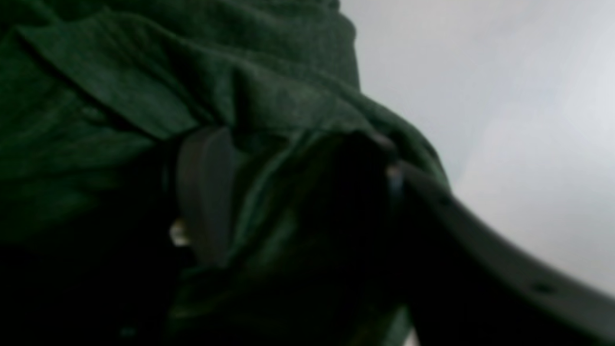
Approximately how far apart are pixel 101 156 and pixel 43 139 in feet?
0.079

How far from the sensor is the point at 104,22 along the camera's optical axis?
11.7cm

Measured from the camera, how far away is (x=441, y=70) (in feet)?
0.475

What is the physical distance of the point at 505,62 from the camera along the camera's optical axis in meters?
0.142

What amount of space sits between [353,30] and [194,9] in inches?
2.59

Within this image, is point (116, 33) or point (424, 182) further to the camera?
point (116, 33)

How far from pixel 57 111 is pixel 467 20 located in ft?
0.562

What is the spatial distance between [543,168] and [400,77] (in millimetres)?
71

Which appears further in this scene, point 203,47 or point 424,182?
point 203,47

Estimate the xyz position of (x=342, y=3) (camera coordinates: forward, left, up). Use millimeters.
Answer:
(147, -16, 76)

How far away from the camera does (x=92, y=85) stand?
4.58 inches

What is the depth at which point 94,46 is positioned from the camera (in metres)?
0.117

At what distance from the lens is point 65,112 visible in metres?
0.119

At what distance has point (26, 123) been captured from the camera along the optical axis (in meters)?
0.117

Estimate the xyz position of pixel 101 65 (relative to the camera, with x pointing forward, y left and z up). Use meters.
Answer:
(0.117, 0.078, 0.040)

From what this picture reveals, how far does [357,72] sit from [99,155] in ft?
0.363

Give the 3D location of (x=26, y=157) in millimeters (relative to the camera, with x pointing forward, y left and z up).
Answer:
(118, 108, 6)

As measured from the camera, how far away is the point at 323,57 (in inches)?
4.89

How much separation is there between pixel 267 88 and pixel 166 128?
0.133 ft

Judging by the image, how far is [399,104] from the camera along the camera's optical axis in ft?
0.479

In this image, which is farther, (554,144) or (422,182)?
(554,144)
